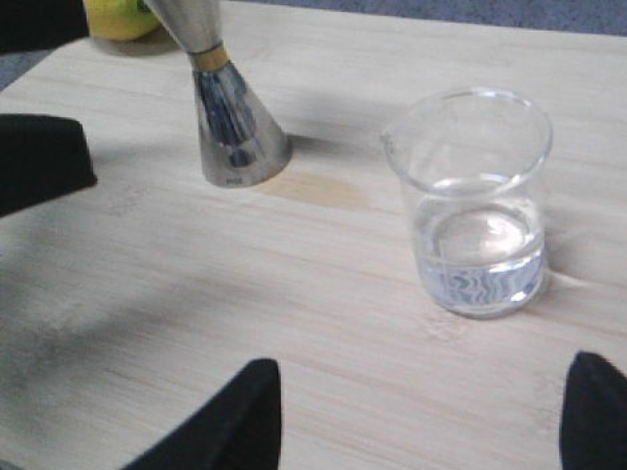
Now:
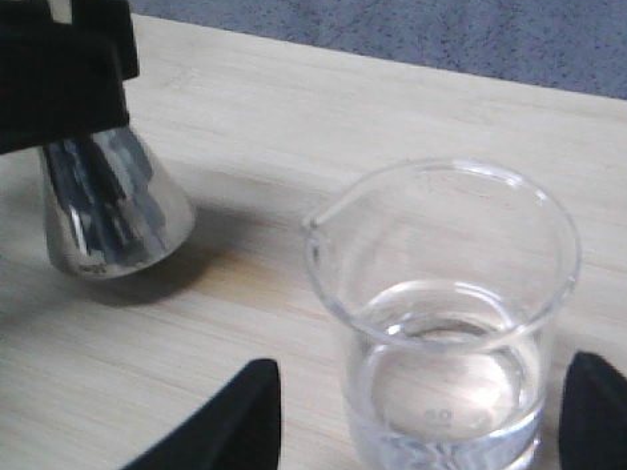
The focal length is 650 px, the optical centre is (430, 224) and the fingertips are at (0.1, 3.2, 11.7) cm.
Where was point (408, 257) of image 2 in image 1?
[448, 157]
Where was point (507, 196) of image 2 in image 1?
[510, 108]
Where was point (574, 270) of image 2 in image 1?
[547, 147]
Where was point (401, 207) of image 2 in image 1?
[441, 125]
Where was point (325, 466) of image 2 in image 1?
[404, 299]
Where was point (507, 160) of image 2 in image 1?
[523, 91]
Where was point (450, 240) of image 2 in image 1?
[475, 142]
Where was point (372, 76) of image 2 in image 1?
[413, 34]
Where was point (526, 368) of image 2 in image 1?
[529, 222]
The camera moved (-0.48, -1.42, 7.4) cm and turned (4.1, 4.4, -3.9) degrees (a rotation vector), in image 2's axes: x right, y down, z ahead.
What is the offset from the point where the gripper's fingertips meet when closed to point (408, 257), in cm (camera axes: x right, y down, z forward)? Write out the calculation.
In image 1: (448, 157)
Lens distortion: small
Corrected for the turn = (448, 157) rotated by (-4.1, -4.4, 3.9) degrees = (401, 203)
Parallax in y = 203 − 257 = -54 px
Pixels from centre = 203 − 224 = -21 px
Depth = (focal length × move down − pixels from centre × move ahead) / parallax = (650 × (-1.42) − (-21) × 7.4) / (-54) = (-923 − (-155.4)) / (-54) = -767.6 / (-54) = 14.2 cm
Right of the camera = (x − centre x) × depth / focal length = (408 − 430) × 14.2 / 650 = -0.5 cm
Down from the camera = (y − centre y) × depth / focal length = (257 − 224) × 14.2 / 650 = 0.7 cm
From the fingertips = (right, down, depth) − fingertips = (-0.5, 0.7, 14.2) − (0.1, 3.2, 11.7) = (-0.6, -2.5, 2.5) cm
Is that point where the fingertips would close? no
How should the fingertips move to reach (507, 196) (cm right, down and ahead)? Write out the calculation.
In image 1: (510, 108)
Lens distortion: small
Corrected for the turn = (510, 108) rotated by (-4.1, -4.4, 3.9) degrees = (465, 160)
Parallax in x = 465 − 507 = -42 px
Pixels from centre = 465 − 430 = 35 px
Depth = (focal length × move right − pixels from centre × move ahead) / parallax = (650 × (-0.48) − 35 × 7.4) / (-42) = (-312 − 259) / (-42) = -571 / (-42) = 13.6 cm
Right of the camera = (x − centre x) × depth / focal length = (507 − 430) × 13.6 / 650 = 1.6 cm
Down from the camera = (y − centre y) × depth / focal length = (196 − 224) × 13.6 / 650 = -0.6 cm
From the fingertips = (right, down, depth) − fingertips = (1.6, -0.6, 13.6) − (0.1, 3.2, 11.7) = (1.5, -3.8, 1.9) cm
Is that point where the fingertips would close? no
